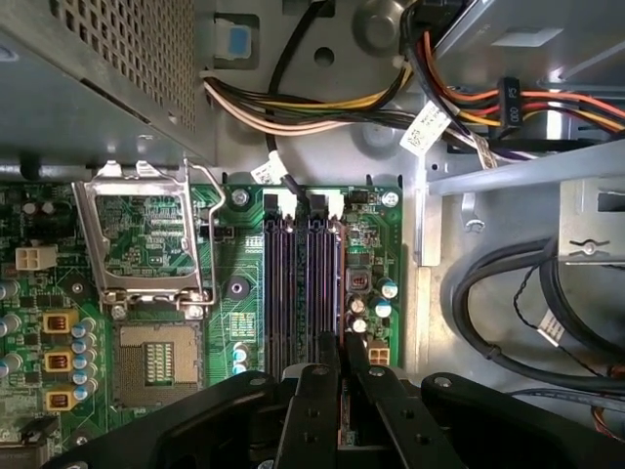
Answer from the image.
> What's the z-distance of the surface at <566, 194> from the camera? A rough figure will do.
15cm
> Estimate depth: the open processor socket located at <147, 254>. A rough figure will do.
18cm
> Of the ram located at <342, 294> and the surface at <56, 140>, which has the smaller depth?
the surface at <56, 140>
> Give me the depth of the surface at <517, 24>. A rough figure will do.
12cm
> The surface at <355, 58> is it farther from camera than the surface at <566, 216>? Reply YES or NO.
YES
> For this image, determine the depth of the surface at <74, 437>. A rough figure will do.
19cm
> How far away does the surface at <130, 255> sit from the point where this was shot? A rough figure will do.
18cm
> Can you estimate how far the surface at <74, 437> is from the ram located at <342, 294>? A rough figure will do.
15cm
